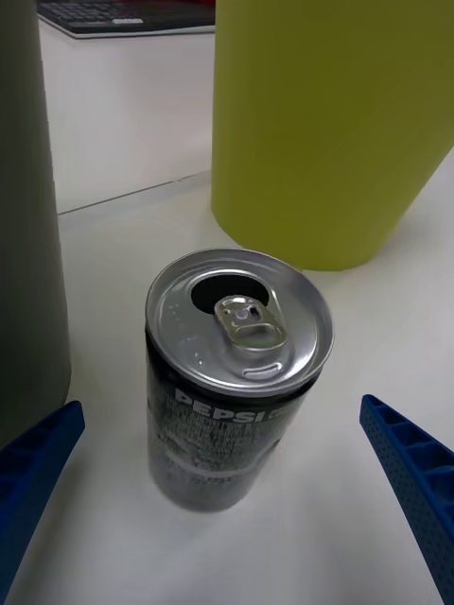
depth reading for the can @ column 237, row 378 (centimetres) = 9.0
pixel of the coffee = Not in this picture
